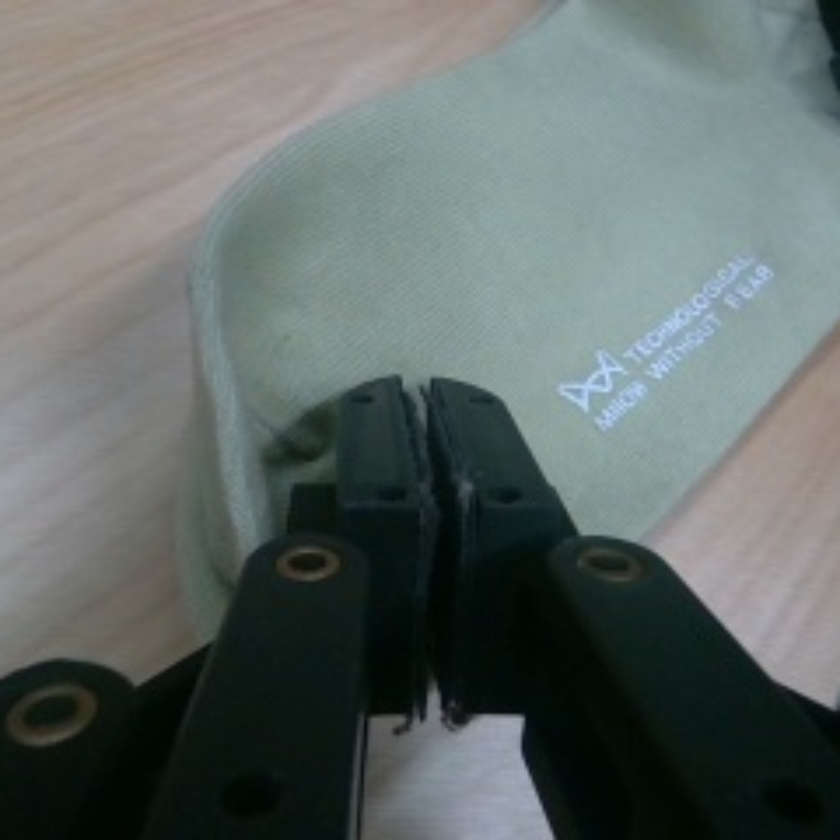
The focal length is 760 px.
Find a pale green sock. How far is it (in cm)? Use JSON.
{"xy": [586, 229], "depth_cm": 12.1}
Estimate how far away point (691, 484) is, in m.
0.112
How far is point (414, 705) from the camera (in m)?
0.077
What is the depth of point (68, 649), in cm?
9.9
